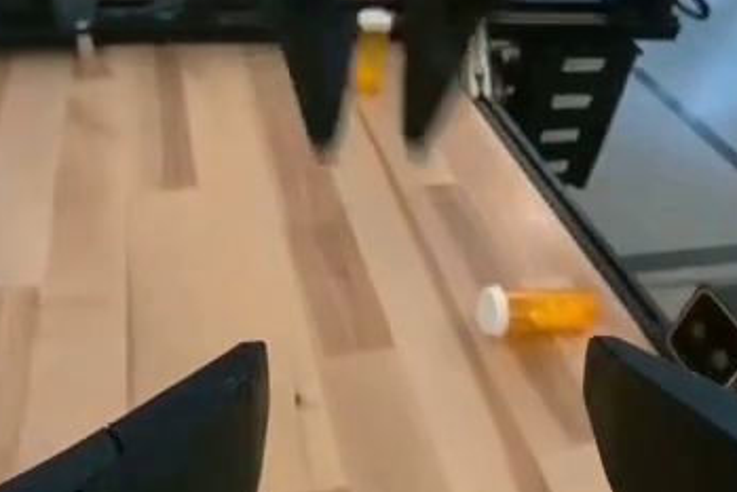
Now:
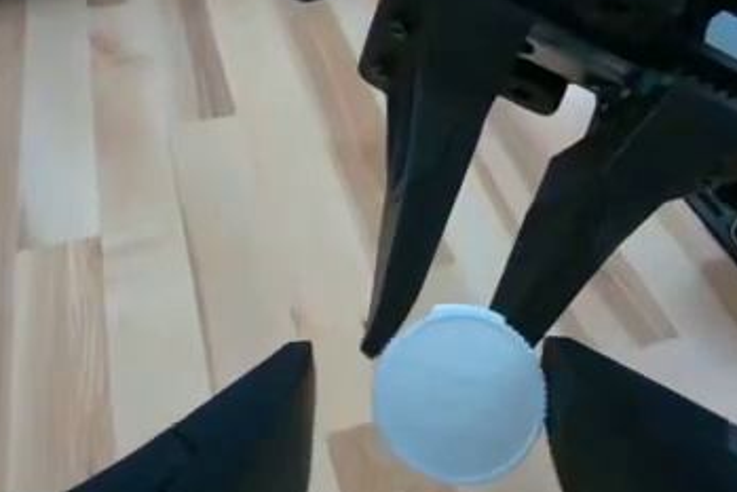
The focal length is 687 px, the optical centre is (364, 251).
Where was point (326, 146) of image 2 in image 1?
[280, 226]
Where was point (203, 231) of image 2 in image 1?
[146, 292]
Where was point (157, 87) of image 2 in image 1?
[124, 155]
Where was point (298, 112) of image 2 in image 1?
[258, 192]
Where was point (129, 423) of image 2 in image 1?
hidden
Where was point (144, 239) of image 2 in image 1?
[85, 294]
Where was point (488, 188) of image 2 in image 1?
[434, 280]
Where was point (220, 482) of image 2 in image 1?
on the gripper
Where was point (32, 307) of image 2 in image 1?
out of view
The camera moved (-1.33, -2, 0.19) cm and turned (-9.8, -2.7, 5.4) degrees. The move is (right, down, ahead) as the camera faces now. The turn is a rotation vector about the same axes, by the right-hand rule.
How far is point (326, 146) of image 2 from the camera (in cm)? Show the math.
In image 1: (280, 226)
Lens distortion: small
With the camera's turn undone = (280, 226) rotated by (9.8, 2.7, -5.4) degrees = (304, 114)
Parallax in y = 114 - 146 = -32 px
Pixels from centre = 114 - 251 = -137 px
Depth = (focal length * move down - pixels from centre * move ahead) / parallax = (687 * (-2) - (-137) * 0.19) / (-32) = (-1374 - (-26.03)) / (-32) = -1347.97 / (-32) = 42.1 cm
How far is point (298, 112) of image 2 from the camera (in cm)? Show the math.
In image 1: (258, 192)
Lens distortion: small
With the camera's turn undone = (258, 192) rotated by (9.8, 2.7, -5.4) degrees = (278, 81)
Parallax in y = 81 - 112 = -31 px
Pixels from centre = 81 - 251 = -170 px
Depth = (focal length * move down - pixels from centre * move ahead) / parallax = (687 * (-2) - (-170) * 0.19) / (-31) = (-1374 - (-32.3)) / (-31) = -1341.7 / (-31) = 43.3 cm
